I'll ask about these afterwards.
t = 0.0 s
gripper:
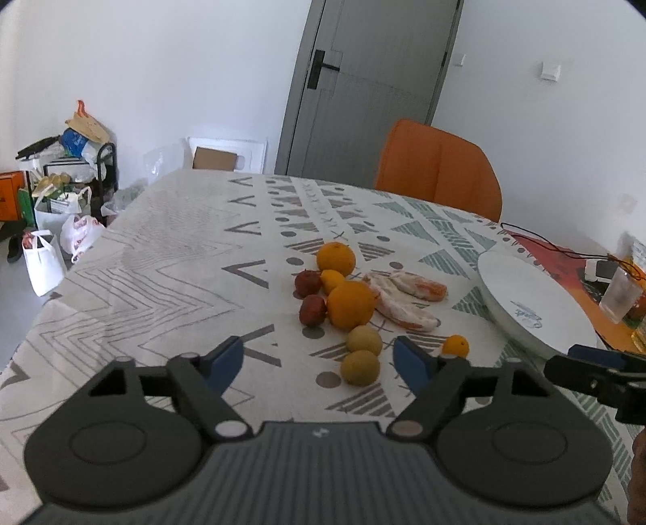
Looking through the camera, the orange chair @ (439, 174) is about 87.1 cm away.
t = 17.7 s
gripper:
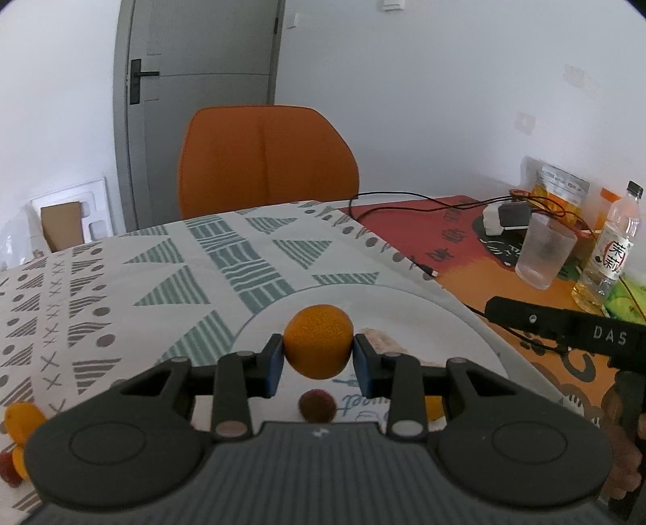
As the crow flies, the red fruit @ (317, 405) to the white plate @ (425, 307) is 13.6 cm.
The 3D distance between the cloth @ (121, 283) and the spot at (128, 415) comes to 28.5 cm.
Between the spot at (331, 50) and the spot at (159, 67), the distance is 84.1 cm.
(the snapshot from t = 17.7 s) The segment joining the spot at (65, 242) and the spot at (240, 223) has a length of 139.4 cm.
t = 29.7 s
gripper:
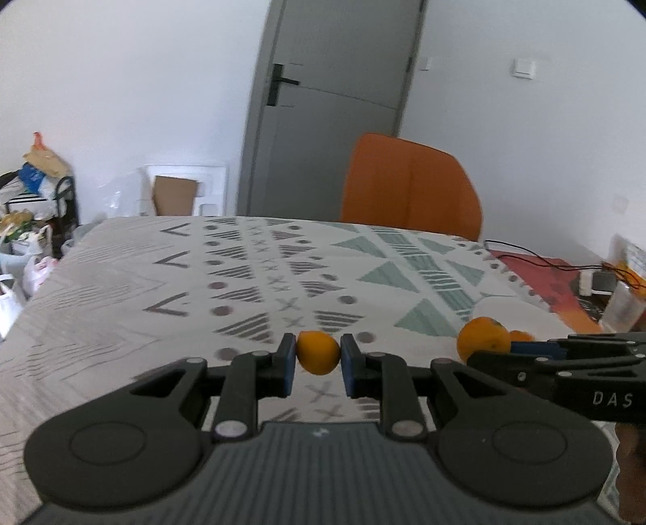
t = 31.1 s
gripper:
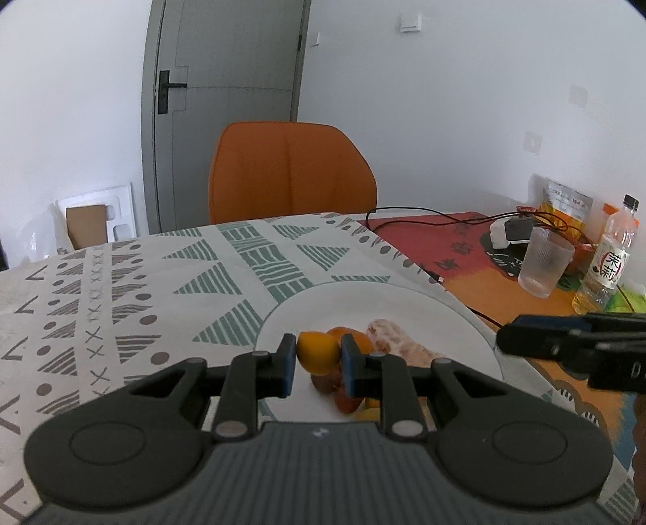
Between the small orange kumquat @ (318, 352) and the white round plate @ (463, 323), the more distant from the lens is the white round plate.
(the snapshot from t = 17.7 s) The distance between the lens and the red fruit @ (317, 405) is 17.8 cm.
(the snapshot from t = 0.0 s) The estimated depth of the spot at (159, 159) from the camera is 135.3 cm.
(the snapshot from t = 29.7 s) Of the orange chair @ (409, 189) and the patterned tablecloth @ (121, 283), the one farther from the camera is the orange chair.
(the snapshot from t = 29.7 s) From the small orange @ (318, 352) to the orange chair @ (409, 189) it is 78.0 cm.
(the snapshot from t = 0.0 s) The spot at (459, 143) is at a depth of 86.1 cm.
